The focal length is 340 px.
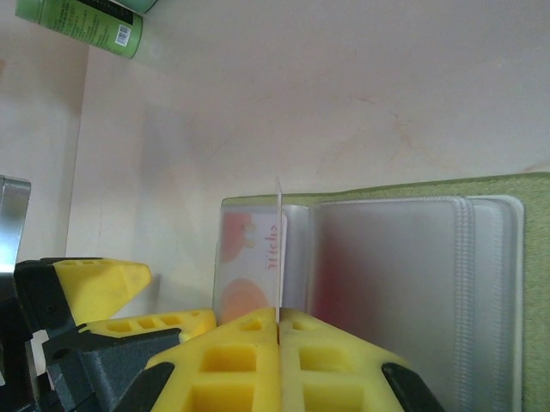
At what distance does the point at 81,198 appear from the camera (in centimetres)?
51.3

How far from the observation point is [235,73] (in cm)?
20.8

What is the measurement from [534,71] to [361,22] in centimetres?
7.0

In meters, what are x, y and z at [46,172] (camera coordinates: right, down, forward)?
(-0.399, -0.060, 0.590)

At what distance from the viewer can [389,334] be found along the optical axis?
0.105 metres

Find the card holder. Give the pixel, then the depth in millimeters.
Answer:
(387, 275), 108 millimeters

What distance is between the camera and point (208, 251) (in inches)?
8.26

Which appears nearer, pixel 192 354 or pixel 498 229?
pixel 192 354

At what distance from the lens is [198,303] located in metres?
0.211

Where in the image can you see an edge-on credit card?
[279,249]

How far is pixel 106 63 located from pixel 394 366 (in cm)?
54.4

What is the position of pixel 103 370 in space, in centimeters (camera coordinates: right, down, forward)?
(-6.2, 6.0, 12.2)

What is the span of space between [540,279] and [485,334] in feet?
0.065

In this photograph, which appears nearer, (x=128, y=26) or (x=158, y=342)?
(x=158, y=342)

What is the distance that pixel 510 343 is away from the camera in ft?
0.283

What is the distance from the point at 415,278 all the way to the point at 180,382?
0.241ft

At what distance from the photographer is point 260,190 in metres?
0.176

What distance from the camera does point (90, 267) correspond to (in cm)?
23.0

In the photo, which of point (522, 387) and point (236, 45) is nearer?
point (522, 387)
